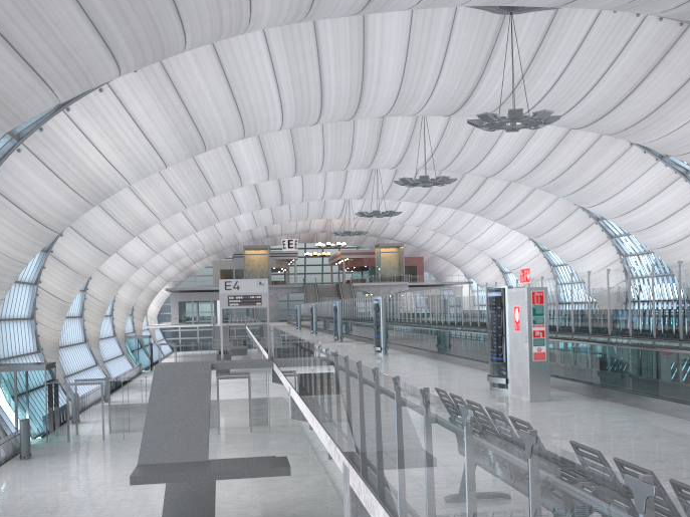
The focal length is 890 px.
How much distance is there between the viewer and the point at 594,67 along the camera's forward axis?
42.6 metres

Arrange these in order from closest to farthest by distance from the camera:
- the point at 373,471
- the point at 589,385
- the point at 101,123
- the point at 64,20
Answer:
1. the point at 373,471
2. the point at 589,385
3. the point at 64,20
4. the point at 101,123

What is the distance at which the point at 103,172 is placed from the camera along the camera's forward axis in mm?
42196

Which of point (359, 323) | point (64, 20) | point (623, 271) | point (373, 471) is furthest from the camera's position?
point (359, 323)

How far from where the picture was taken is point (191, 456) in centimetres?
2204

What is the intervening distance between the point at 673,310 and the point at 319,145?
46.6 metres

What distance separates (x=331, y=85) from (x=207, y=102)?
5.84 m

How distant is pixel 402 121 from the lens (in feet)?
193

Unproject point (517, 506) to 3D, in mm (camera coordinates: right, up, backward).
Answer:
(694, -997, -3502)

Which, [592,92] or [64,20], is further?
[592,92]

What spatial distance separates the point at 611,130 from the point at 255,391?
24.2 m

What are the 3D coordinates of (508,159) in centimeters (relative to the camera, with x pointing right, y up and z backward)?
(1162, 704, -6305)

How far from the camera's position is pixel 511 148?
2428 inches

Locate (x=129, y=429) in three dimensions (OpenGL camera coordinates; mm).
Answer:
(-11333, -8997, -47175)

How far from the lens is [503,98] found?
4560 cm

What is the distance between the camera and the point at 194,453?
22.2 m

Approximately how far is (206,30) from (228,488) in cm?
1625

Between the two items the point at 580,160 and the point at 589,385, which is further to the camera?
the point at 580,160

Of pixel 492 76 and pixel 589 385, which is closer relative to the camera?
pixel 589 385

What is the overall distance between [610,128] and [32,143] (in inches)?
1166

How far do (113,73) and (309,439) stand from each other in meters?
23.4

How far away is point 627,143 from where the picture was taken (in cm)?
5993

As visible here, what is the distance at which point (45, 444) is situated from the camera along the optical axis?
152 ft
